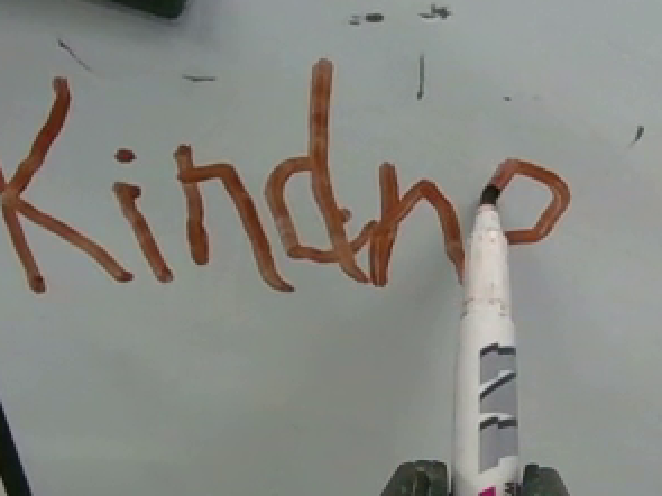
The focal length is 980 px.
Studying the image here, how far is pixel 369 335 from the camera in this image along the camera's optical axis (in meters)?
0.208

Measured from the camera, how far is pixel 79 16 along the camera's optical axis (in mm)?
183

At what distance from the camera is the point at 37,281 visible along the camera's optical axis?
0.214 metres

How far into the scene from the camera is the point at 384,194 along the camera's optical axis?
0.625ft

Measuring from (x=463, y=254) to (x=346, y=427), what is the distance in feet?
0.175

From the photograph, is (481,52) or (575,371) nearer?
(481,52)

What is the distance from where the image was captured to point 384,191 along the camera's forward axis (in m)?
0.190

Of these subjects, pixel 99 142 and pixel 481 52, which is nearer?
pixel 481 52

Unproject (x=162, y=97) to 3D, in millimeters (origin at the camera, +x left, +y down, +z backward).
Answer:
(29, -26, -188)

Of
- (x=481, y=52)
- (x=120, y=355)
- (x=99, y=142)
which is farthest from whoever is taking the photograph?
(x=120, y=355)

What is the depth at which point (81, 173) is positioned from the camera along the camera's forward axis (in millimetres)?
199

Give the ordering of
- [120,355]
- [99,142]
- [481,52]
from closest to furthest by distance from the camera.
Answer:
[481,52] → [99,142] → [120,355]

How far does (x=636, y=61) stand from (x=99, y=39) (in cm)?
9.4

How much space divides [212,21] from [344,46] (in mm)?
23

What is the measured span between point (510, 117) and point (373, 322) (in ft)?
0.176

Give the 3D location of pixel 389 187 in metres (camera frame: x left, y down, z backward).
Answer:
(-0.012, -0.011, -0.189)

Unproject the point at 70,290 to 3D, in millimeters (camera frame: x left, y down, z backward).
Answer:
(52, 10, -214)

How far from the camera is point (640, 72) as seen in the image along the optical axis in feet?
0.557

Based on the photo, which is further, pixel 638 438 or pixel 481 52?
pixel 638 438

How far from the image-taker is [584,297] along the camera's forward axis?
0.637 feet

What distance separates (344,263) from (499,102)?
0.046m

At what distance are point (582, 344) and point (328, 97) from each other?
0.238 ft

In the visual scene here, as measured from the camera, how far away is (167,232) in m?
0.203
